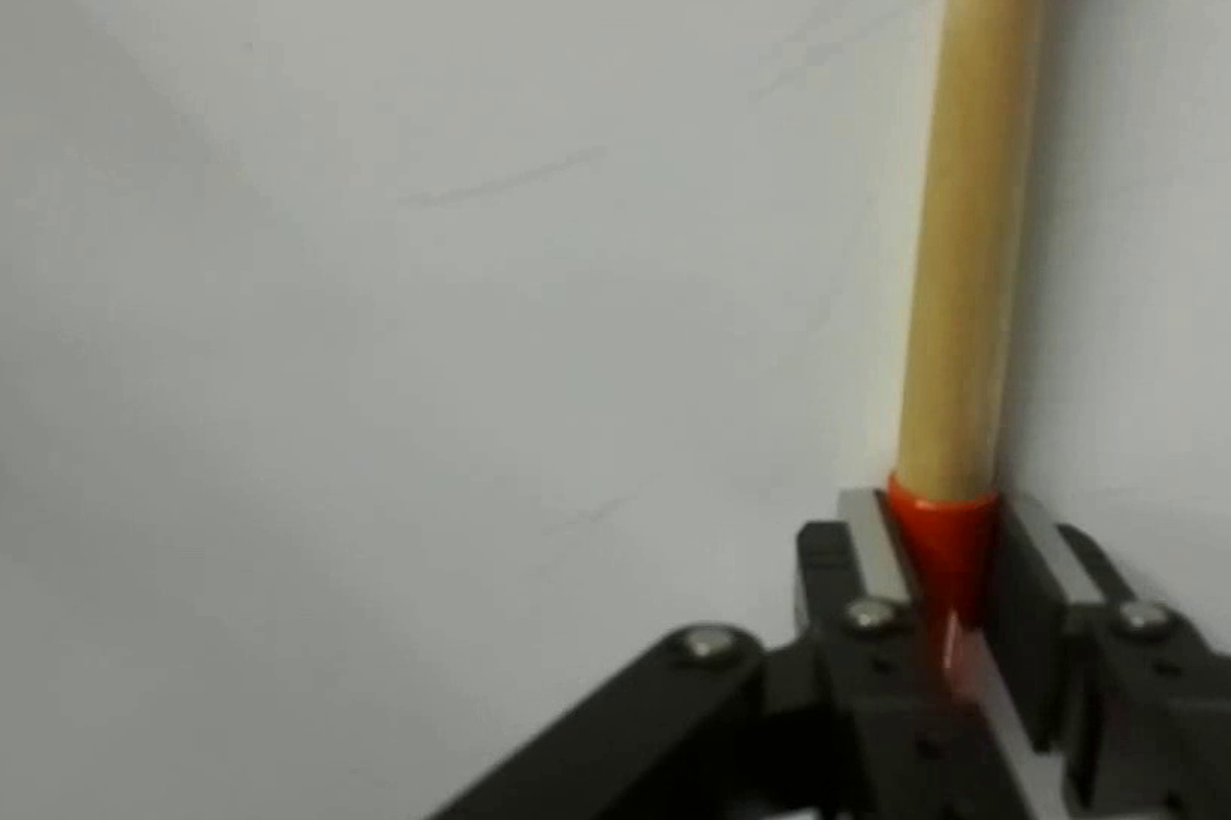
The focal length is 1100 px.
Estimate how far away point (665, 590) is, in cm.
18.3
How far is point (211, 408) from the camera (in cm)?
17.7
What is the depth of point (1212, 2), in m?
0.134
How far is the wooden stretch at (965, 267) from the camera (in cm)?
14.5
